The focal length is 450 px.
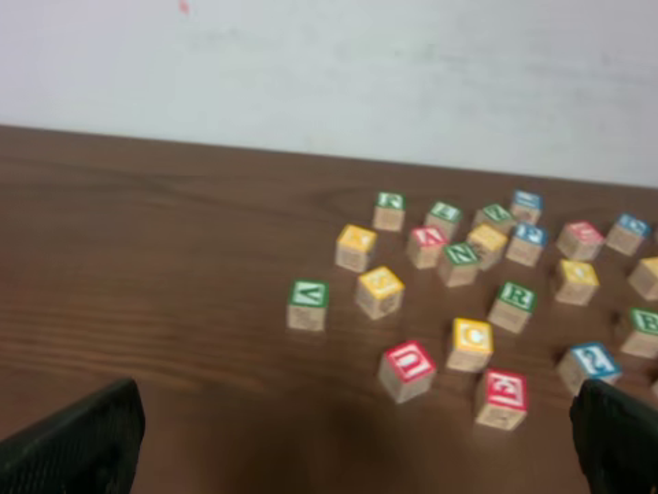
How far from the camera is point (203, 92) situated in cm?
55.9

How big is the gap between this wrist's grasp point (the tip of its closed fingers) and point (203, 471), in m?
0.248

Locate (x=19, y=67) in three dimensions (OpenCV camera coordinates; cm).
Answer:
(-37.5, -21.8, 55.9)

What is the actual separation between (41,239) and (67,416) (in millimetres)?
443

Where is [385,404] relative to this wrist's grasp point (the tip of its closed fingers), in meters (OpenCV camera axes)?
(0.039, 0.086, 0.242)

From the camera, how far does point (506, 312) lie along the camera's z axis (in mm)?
386

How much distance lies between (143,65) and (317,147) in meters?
0.230

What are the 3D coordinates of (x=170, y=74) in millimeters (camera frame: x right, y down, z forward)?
(-190, -208, 548)

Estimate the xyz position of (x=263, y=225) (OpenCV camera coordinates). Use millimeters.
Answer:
(-69, -23, 486)

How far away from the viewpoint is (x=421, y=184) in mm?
560

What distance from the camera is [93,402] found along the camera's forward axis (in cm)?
8.5

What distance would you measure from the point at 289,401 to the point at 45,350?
0.647ft

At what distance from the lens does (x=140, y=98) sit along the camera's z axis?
0.572 metres

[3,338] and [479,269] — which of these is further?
[479,269]

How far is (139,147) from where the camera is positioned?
1.926ft

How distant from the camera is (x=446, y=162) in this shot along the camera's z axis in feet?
1.957

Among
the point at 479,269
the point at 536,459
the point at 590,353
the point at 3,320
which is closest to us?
the point at 536,459

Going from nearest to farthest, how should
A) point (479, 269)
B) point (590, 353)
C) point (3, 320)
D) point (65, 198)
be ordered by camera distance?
point (590, 353), point (3, 320), point (479, 269), point (65, 198)

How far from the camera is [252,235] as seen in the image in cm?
47.4

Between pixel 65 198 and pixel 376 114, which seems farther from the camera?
pixel 376 114

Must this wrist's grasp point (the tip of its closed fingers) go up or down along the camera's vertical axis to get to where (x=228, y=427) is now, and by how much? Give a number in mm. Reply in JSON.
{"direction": "down", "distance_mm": 94}

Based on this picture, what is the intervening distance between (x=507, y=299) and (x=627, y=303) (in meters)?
0.148

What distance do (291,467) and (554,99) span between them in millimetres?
498

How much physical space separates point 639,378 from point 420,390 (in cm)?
19.7

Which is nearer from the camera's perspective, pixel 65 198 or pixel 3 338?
pixel 3 338

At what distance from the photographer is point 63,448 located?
0.254ft

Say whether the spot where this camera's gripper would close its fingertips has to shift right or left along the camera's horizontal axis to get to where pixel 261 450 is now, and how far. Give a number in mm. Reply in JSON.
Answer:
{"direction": "left", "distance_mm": 51}
